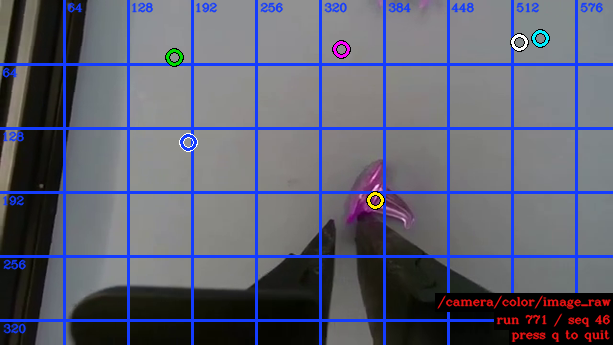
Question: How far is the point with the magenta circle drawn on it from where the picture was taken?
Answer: 10.8 cm.

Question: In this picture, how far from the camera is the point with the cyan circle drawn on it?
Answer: 9.5 cm.

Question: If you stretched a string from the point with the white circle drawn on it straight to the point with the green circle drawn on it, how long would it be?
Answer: 12.2 cm.

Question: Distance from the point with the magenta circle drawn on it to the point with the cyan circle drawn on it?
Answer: 6.2 cm.

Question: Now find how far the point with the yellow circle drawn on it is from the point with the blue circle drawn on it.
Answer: 7.4 cm.

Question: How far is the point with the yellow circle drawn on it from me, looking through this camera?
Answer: 10.2 cm.

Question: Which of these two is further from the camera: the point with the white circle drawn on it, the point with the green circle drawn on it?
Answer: The point with the green circle drawn on it.

